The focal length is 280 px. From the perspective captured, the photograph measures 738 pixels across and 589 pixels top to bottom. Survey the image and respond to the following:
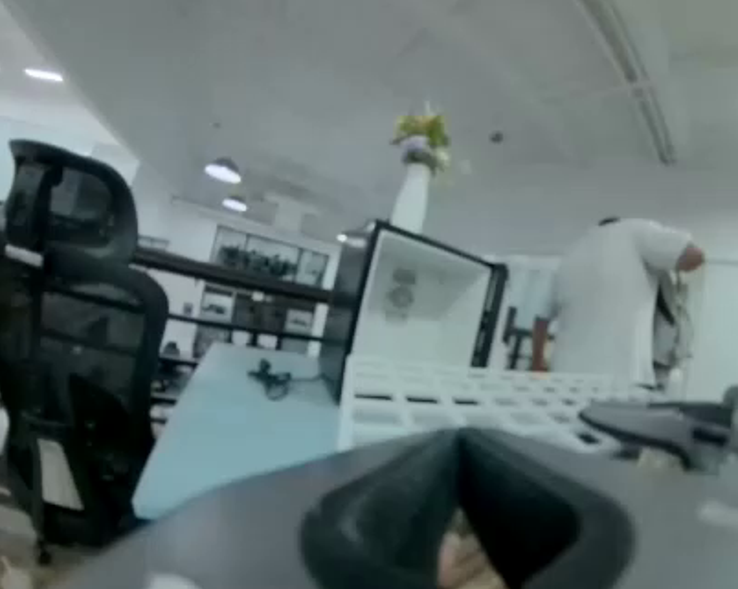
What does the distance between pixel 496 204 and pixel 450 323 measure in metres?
3.64

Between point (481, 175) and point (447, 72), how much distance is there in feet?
6.74

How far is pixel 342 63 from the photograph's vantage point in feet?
8.62

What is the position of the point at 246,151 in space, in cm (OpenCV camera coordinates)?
(-220.7, -240.9, 455.7)

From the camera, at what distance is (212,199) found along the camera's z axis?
5.31 m

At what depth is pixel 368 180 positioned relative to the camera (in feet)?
15.81

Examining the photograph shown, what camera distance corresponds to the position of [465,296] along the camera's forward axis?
858mm

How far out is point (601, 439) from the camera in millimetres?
121

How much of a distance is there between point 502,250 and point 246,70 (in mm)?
4134

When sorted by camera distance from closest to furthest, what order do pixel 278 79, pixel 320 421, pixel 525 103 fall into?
1. pixel 320 421
2. pixel 525 103
3. pixel 278 79

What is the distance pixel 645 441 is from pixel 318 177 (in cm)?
551.5

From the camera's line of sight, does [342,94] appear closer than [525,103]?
No

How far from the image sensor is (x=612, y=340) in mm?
693

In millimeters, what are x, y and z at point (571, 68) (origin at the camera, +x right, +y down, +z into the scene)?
(1761, -2233, 1706)

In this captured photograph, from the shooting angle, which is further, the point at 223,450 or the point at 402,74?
the point at 402,74

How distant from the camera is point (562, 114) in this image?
2292 millimetres

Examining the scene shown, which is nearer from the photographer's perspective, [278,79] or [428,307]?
[428,307]

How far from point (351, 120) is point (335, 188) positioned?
5.487 feet

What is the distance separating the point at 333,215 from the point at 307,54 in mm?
3080

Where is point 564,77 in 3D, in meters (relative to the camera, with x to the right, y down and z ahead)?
(1.779, -2.232, 1.853)

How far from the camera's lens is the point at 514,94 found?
2.34 meters

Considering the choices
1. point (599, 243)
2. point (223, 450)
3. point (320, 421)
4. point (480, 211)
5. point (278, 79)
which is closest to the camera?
point (223, 450)

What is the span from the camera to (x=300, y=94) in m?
3.21
